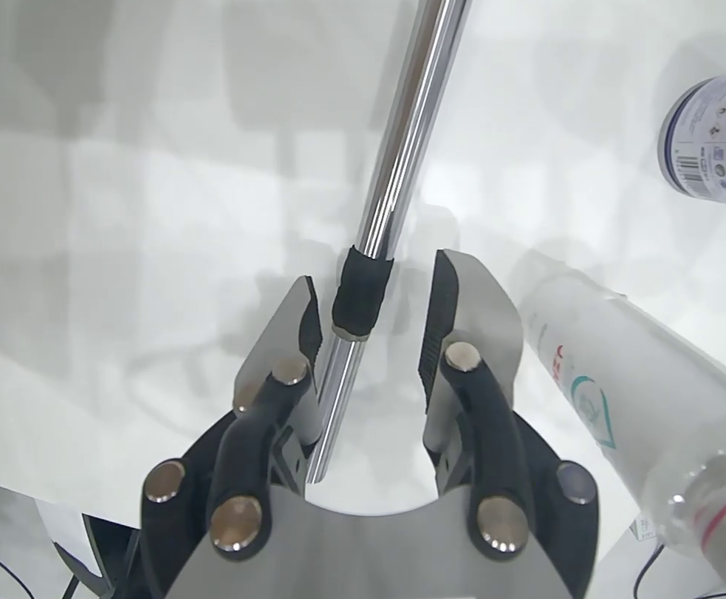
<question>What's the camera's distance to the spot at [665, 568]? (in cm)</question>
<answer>114.3 cm.</answer>
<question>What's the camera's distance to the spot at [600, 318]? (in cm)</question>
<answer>11.2 cm.</answer>
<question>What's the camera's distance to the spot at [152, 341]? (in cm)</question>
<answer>18.1 cm.</answer>
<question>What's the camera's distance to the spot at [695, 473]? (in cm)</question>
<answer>6.9 cm.</answer>
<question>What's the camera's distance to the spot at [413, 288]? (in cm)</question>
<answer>15.7 cm.</answer>
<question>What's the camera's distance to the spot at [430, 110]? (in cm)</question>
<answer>11.8 cm.</answer>
